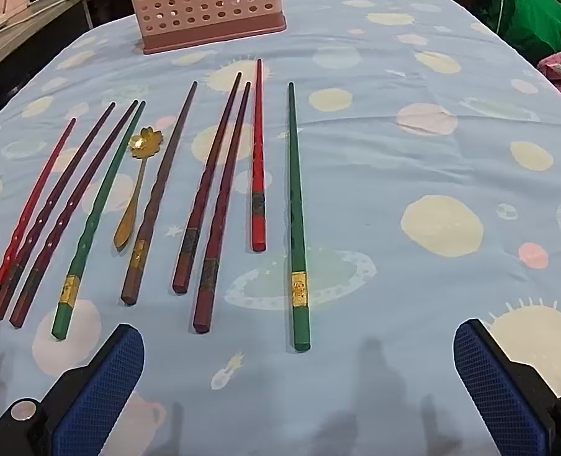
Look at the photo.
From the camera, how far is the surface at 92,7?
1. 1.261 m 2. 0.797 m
2
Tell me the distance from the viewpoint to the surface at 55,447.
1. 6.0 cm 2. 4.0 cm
1
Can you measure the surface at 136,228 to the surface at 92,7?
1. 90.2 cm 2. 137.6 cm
1
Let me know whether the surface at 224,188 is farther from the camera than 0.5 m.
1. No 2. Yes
1
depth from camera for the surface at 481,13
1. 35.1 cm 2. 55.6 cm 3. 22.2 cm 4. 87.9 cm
4
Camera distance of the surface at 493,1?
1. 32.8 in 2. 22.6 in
1
